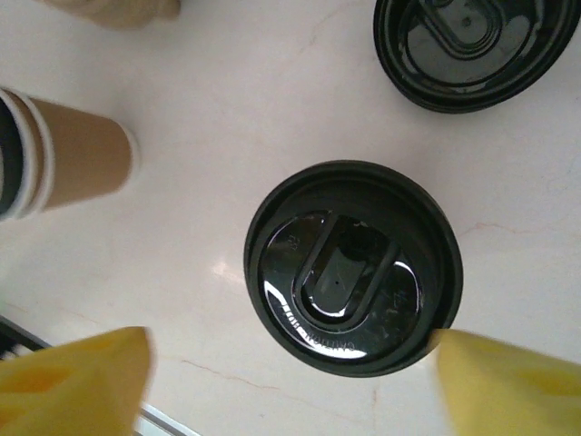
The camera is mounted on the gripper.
Report the depth value at pixel [468, 295].
Answer:
~0.231 m.
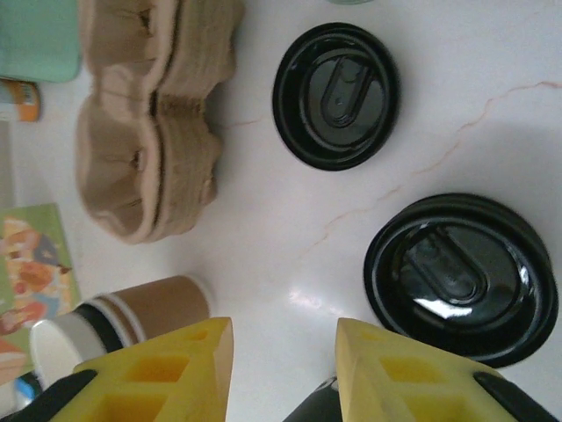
Report the depth value at pixel [507, 94].
Answer:
~0.187 m.
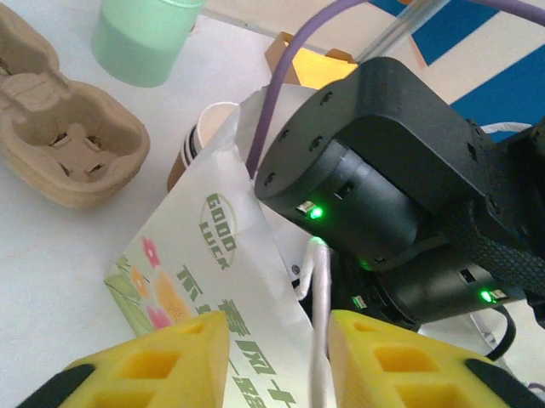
Report the depth value at pixel [532, 340].
Answer:
~0.651 m.
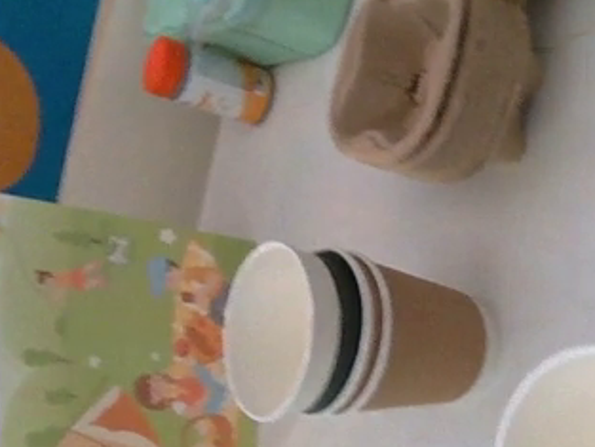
Report the depth value at pixel [301, 212].
Answer:
~0.627 m.
